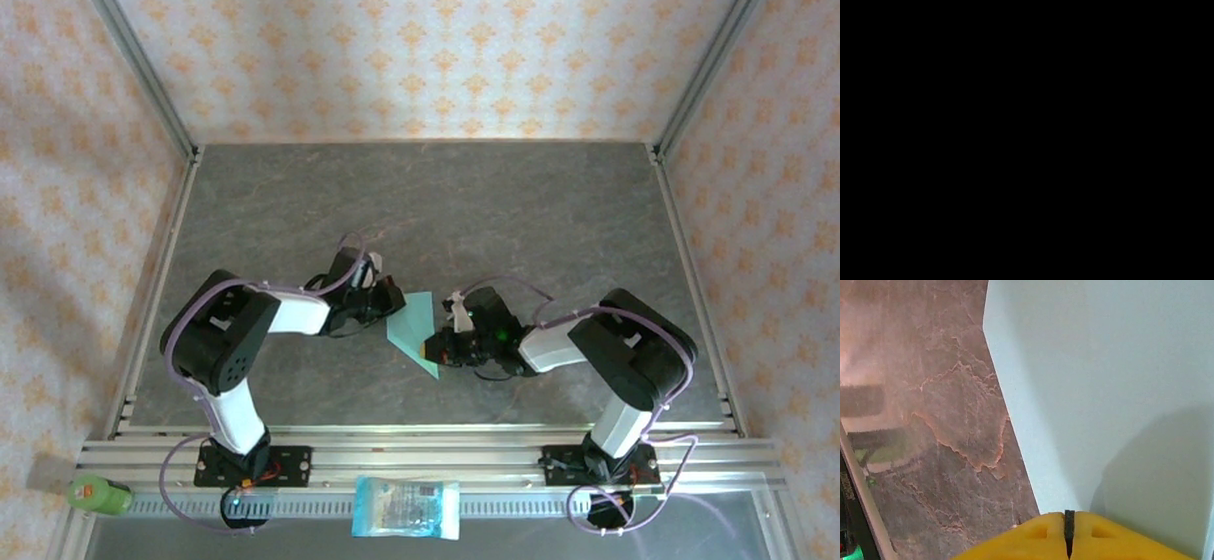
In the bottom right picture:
what sideways move puts the gripper in line with the paper at (1140, 320)?
Answer:
Probably 1.4 centimeters right.
In the camera on the hand, the paper at (1140, 320) is how much up or down from the gripper center line?
Answer:
Approximately 4.9 centimeters up.
Range to the paper at (1140, 320)?
Answer:
8.2 centimeters.
